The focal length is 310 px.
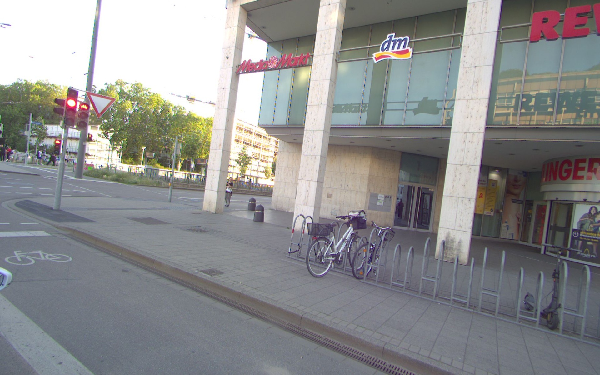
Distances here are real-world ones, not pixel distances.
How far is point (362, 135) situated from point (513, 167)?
30.9 feet

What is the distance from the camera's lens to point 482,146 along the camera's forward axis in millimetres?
8617

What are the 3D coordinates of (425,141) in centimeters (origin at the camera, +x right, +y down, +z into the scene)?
(545, -229, 1356)

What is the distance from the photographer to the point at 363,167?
16937 mm

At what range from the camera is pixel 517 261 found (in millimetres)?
10554

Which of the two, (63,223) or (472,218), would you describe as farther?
(472,218)

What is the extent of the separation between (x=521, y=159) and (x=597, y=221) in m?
3.91

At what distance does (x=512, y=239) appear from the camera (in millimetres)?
18283

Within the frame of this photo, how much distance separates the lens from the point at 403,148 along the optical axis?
52.1ft

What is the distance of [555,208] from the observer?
16.4m

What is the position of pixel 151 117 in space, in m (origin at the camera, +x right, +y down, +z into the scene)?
(-38.61, -19.32, 79.47)

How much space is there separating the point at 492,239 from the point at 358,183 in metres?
8.70

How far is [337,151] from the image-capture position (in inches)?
696

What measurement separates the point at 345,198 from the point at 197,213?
8048mm

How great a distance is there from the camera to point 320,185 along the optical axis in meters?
11.5

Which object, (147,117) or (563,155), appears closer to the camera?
(563,155)

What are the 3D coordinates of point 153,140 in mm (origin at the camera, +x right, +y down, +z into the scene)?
(-37796, -13620, 78878)

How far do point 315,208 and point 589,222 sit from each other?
1082cm

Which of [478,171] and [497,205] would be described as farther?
[497,205]

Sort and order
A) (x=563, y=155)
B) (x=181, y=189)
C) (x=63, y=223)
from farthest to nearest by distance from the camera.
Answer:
(x=181, y=189), (x=563, y=155), (x=63, y=223)

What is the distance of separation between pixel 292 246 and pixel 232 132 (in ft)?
24.9

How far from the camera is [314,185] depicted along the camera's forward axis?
11.4 meters

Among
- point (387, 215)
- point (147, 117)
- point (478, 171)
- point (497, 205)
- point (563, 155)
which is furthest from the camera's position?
point (147, 117)
